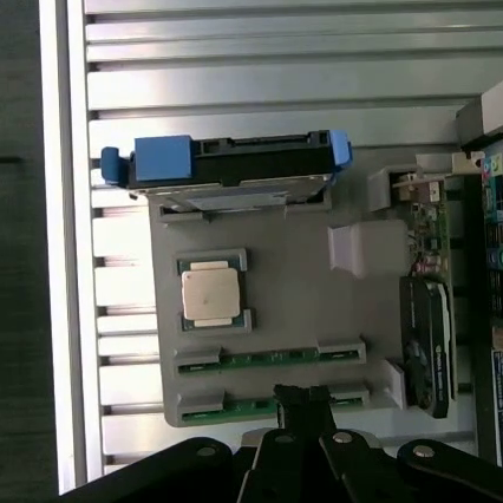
**Question:** Does a band rising from the image's bottom edge touch the hard drive before it touches the expansion card located at (x=429, y=343)?
Options: yes | no
**Answer:** no

**Question:** Suppose the image is cut in two down the middle and only the right piece is saved. Is the expansion card located at (x=429, y=343) in the saved piece?
Options: no | yes
**Answer:** yes

**Question:** If the expansion card located at (x=429, y=343) were knocked straight sideways toward the farther of the photo's left and right edges, which edge would it head for, left or right?
Options: right | left
**Answer:** left

**Question:** With pixel rows counted downward from the top edge, which has the smaller row number, the expansion card located at (x=429, y=343) or the hard drive?
Options: the hard drive | the expansion card
**Answer:** the hard drive

**Question:** A shout from the camera bounces off each object. Which of the ram or the hard drive sends its echo back quicker?
Options: the hard drive | the ram
**Answer:** the hard drive

**Question:** If a sensor reports each object's distance from the lens in meters, which reading would be higher, the ram or the hard drive?
Options: the hard drive | the ram
**Answer:** the ram

